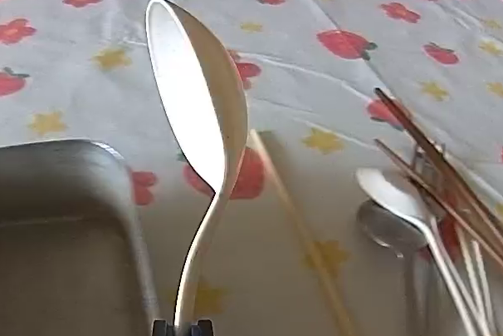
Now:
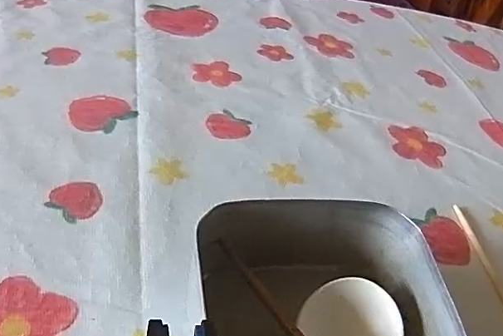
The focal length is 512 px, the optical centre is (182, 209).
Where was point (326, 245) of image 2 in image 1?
[43, 194]
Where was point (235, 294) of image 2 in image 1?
out of view
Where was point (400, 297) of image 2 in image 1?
[130, 244]
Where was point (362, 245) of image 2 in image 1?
[83, 190]
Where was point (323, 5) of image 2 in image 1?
out of view
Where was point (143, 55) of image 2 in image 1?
out of view
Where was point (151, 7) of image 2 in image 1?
out of view
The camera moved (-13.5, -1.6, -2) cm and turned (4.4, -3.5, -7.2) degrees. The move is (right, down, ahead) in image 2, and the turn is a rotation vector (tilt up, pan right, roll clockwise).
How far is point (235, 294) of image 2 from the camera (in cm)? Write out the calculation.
In image 1: out of view, so can't triangulate
Estimated depth ~ 27.4 cm
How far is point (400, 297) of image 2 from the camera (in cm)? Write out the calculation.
In image 1: (130, 244)
Lens distortion: too large to triangulate
Estimated depth ~ 26.3 cm
